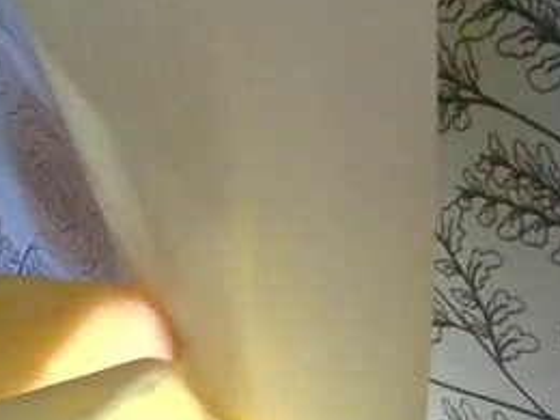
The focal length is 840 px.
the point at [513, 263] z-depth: 77 millimeters
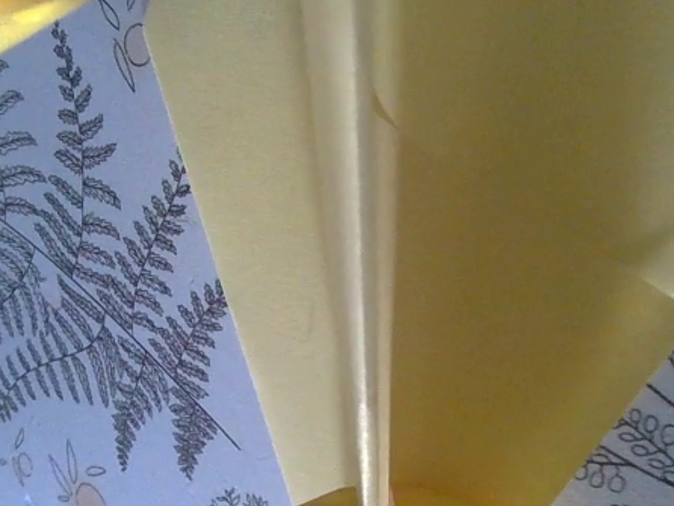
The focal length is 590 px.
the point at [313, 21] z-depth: 91 millimeters
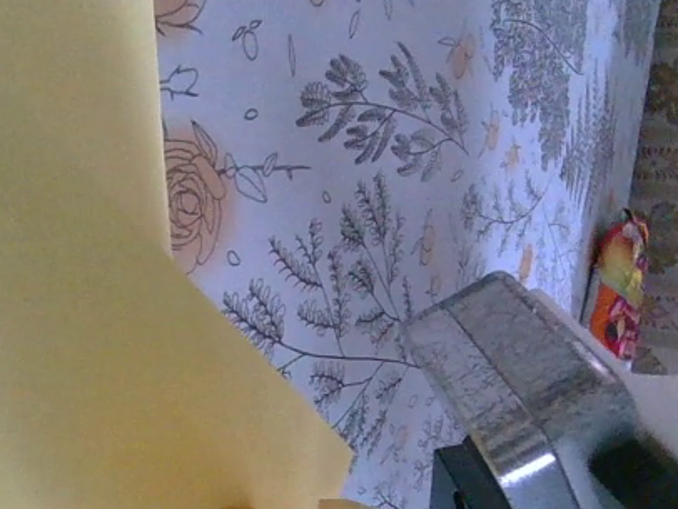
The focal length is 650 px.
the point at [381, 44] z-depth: 180 millimeters
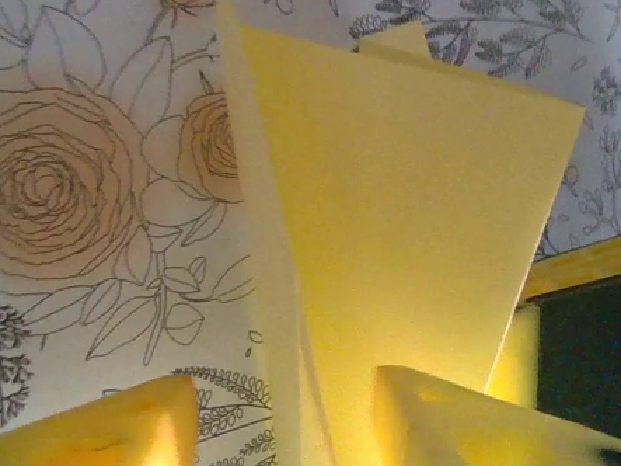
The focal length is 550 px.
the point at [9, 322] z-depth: 103 millimeters
